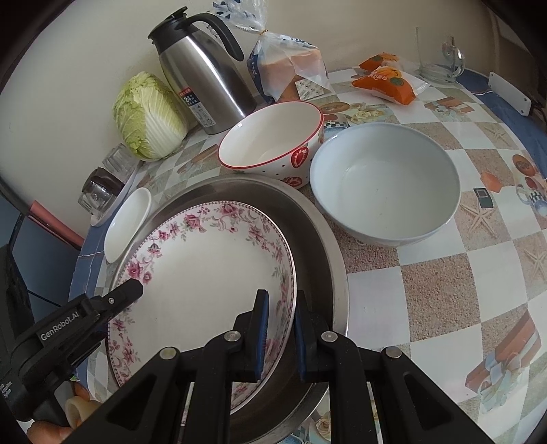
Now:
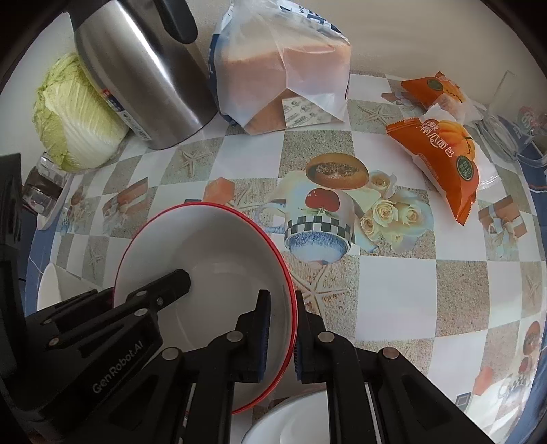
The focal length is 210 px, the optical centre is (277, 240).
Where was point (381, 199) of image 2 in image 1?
[358, 110]
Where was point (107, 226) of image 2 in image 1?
[185, 175]
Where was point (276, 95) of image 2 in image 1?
[291, 79]
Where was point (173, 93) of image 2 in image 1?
[230, 92]
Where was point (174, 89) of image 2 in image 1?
[227, 92]
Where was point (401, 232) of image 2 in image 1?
[375, 118]
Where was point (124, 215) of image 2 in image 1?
[201, 163]
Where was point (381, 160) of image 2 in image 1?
[355, 99]
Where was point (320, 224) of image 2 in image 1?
[330, 125]
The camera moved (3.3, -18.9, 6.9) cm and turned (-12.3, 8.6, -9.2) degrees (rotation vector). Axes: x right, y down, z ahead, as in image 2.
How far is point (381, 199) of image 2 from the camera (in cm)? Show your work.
Match in image 1: (358, 110)
Lens distortion: too large to triangulate
Estimated depth ≈ 15.4 cm
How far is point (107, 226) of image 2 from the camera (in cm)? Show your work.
Match in image 1: (185, 175)
Lens distortion: too large to triangulate
Estimated depth ≈ 20.3 cm
